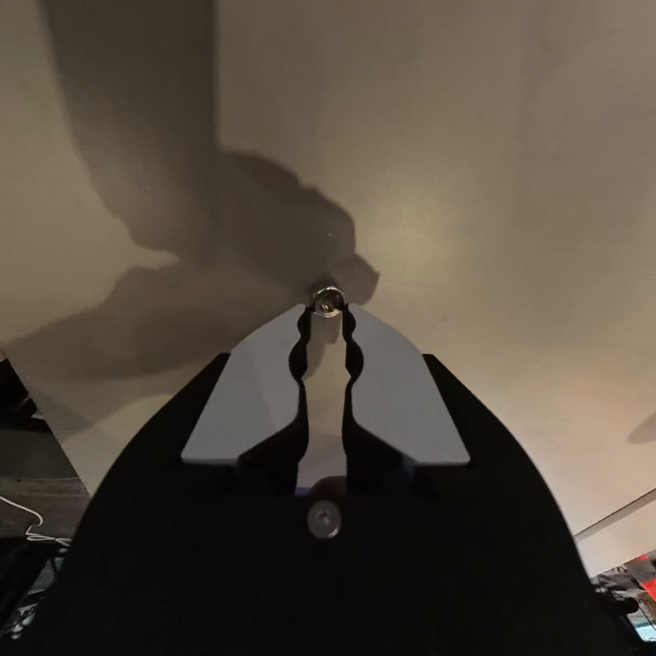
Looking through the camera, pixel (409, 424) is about 7.1cm away.
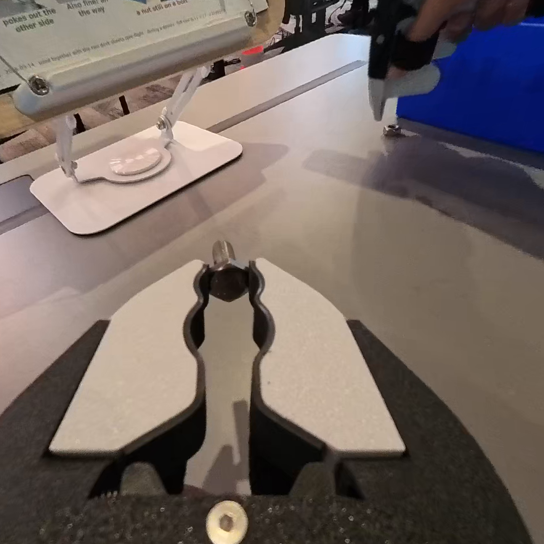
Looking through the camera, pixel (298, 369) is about 8.0cm away.
